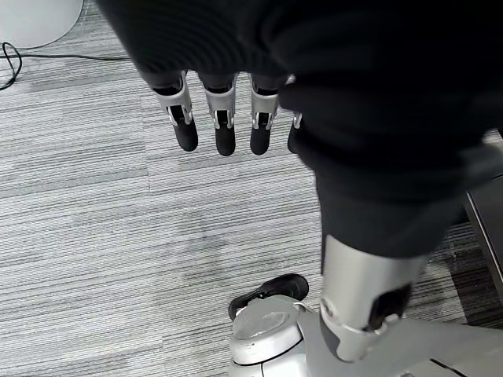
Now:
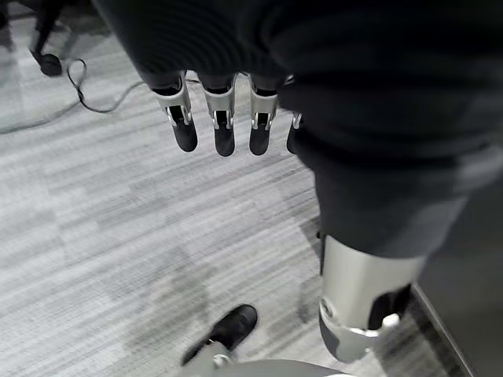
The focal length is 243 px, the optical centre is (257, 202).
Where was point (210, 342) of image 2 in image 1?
[261, 297]
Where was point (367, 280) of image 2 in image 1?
on the gripper
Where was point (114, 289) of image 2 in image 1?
[182, 224]
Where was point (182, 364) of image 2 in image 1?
[228, 309]
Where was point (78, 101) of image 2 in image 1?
hidden
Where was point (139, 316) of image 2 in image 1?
[199, 254]
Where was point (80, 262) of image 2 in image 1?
[158, 193]
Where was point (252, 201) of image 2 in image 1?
hidden
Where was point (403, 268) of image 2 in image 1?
on the gripper
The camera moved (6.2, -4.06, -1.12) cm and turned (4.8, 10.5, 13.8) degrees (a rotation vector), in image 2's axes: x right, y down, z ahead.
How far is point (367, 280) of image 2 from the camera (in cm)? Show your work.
Match in image 1: it moves with the camera, so can't triangulate
Depth by eye ≈ 7.9 cm
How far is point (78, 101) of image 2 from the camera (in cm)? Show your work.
Match in image 1: hidden, so can't triangulate
Depth by eye ≈ 72.7 cm
